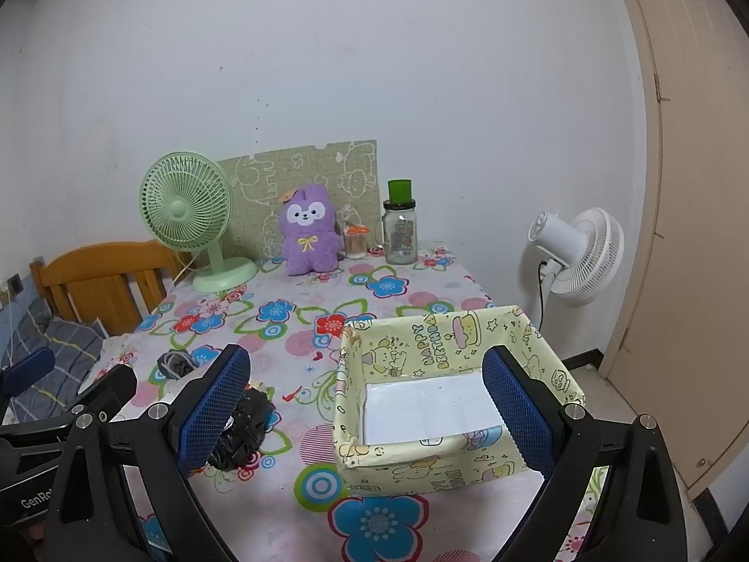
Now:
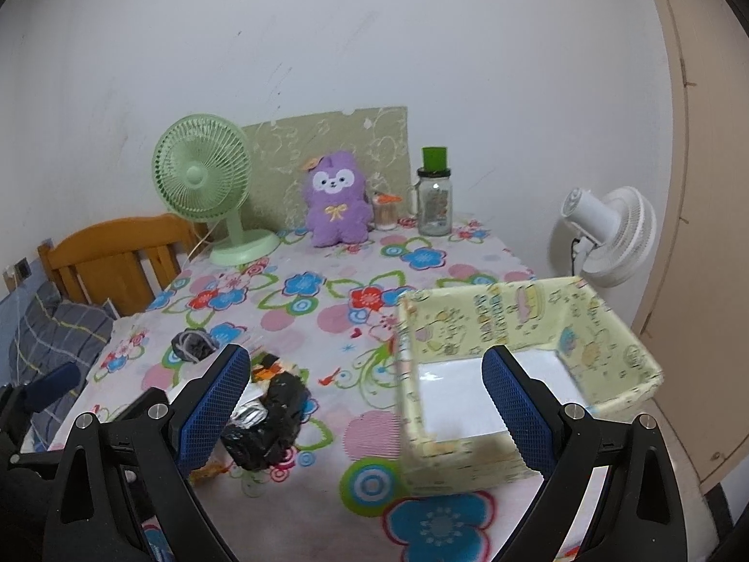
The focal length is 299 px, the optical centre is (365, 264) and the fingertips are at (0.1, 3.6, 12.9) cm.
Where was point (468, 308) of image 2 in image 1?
[406, 336]
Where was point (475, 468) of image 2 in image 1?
[394, 471]
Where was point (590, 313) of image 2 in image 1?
[525, 339]
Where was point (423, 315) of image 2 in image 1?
[367, 342]
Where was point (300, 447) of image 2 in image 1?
[263, 452]
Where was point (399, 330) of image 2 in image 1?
[341, 355]
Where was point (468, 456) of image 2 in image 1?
[381, 458]
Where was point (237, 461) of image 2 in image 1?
[210, 462]
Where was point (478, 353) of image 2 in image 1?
[422, 375]
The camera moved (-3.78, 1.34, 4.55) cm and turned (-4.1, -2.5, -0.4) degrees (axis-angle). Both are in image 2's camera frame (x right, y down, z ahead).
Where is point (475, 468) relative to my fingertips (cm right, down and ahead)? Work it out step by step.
Same point in image 1: (394, 471)
Lens distortion: too large to triangulate
Estimated depth ≈ 13.6 cm
Right of the camera ≈ 6.4 cm
Down from the camera ≈ 11.9 cm
Offset = (right, down, depth) − fingertips = (6.4, 11.9, 13.6) − (0.1, 3.6, 12.9) = (6.3, 8.3, 0.7) cm
Would closing now pinch that exact spot? no
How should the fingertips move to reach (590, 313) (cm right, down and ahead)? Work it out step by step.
Same point in image 1: (525, 339)
Lens distortion: too large to triangulate
Estimated depth ≈ 22.0 cm
Right of the camera ≈ 21.3 cm
Down from the camera ≈ 4.6 cm
Offset = (right, down, depth) − fingertips = (21.3, 4.6, 22.0) − (0.1, 3.6, 12.9) = (21.2, 1.0, 9.1) cm
Would closing now pinch that exact spot? no
